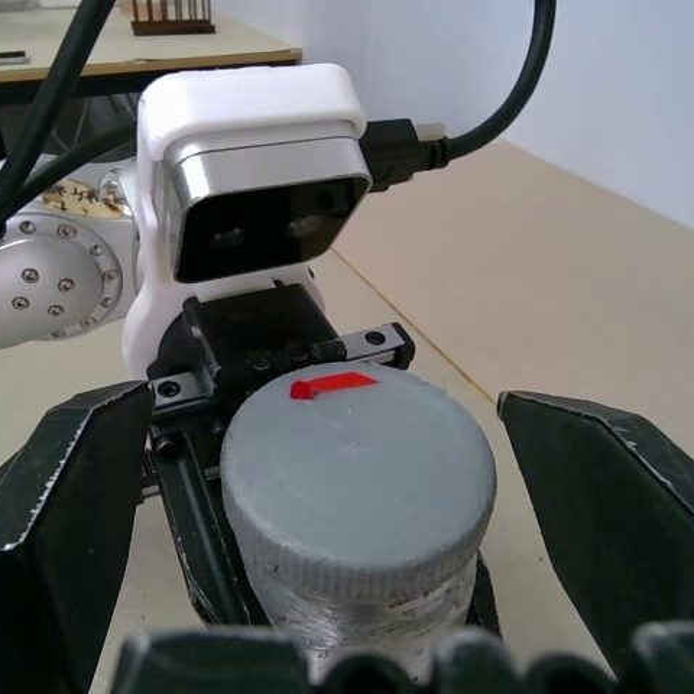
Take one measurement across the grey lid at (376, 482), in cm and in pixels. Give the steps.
Real span ≈ 4.5 cm
Endpoints: (224, 482), (495, 482)
Apparent span = 495 − 224 = 271 px
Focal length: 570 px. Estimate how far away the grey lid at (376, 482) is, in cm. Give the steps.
Distance = focal length × real span ÷ apparent span = 570 × 4.5 ÷ 271 = 9.5 cm
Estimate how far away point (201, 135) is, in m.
0.110
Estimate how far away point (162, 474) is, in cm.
13.4
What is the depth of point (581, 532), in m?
0.079
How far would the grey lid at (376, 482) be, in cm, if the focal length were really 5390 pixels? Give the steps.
Distance = focal length × real span ÷ apparent span = 5390 × 4.5 ÷ 271 = 89.5 cm
